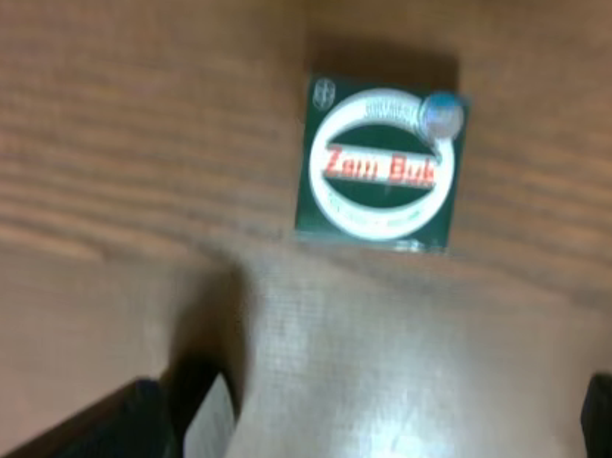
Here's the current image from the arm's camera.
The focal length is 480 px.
What's the remaining forward stroke to the small dark-green square box located at 382,164? No need to be exact. Reply in plain English.
Answer:
11cm from the fingertips.
